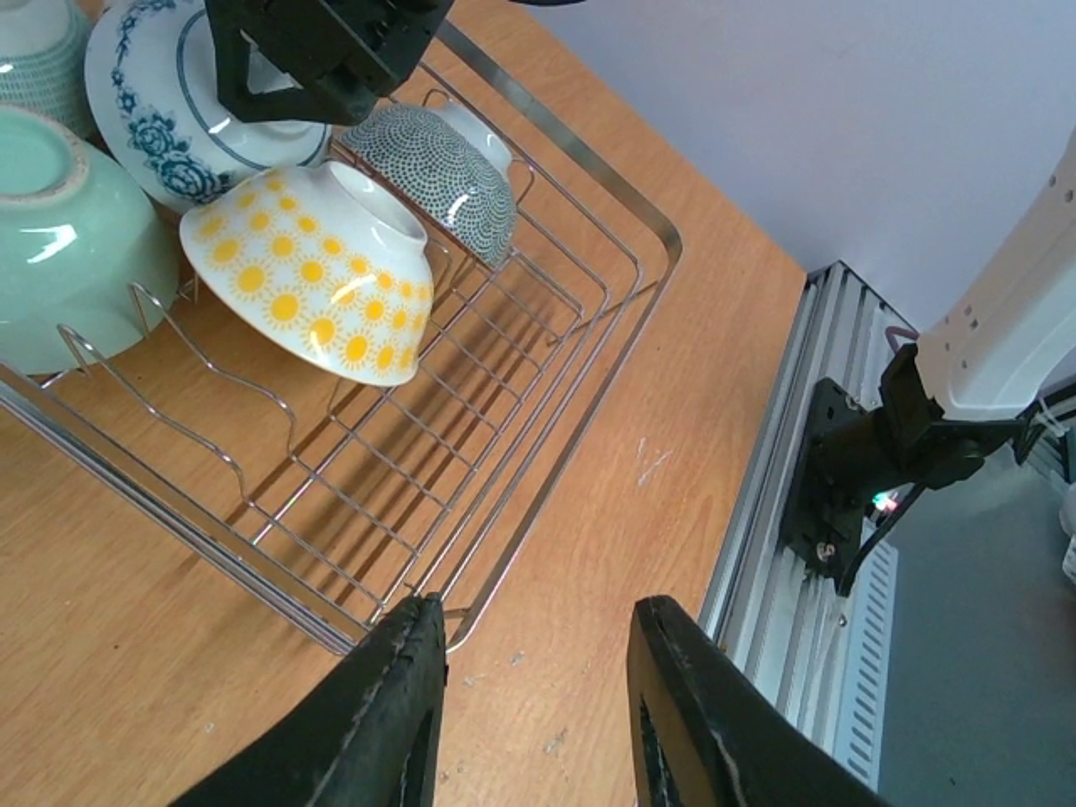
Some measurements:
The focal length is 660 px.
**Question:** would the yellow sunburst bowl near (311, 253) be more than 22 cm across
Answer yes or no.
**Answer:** no

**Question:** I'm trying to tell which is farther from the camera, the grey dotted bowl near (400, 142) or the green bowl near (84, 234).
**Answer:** grey dotted bowl

